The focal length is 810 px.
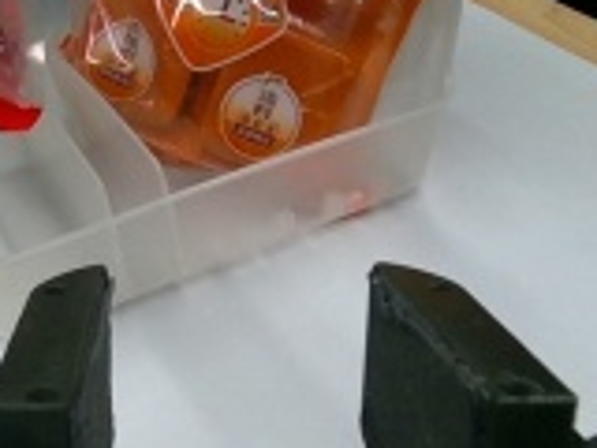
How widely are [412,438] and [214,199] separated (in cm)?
22.7

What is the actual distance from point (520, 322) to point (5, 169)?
25.0cm

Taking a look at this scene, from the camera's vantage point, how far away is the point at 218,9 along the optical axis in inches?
13.68

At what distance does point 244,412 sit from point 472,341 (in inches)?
8.37

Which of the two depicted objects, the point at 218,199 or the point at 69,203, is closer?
the point at 218,199

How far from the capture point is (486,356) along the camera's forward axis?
0.270ft

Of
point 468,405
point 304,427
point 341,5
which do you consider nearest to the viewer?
point 468,405

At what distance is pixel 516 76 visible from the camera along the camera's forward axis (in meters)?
0.476

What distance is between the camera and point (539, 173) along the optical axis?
403 millimetres

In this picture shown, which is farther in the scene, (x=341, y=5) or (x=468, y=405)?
(x=341, y=5)

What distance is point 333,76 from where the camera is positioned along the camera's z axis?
1.170 ft

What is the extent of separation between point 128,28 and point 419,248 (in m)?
0.158

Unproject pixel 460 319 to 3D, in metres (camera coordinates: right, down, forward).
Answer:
(0.017, 0.010, 0.090)

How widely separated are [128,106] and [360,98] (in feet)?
0.330

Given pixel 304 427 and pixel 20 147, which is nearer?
pixel 304 427

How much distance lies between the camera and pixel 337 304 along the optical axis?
331 millimetres

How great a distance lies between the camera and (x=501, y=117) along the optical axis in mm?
442

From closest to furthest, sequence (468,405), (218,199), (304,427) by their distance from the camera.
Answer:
(468,405)
(304,427)
(218,199)

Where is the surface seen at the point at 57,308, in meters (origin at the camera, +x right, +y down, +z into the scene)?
(-0.027, 0.010, 0.089)

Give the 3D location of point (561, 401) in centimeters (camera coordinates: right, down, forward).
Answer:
(2.3, 1.6, 7.5)

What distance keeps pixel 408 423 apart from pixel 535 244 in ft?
0.935

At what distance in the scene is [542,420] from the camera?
7.5 centimetres

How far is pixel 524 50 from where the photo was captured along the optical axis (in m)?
0.499
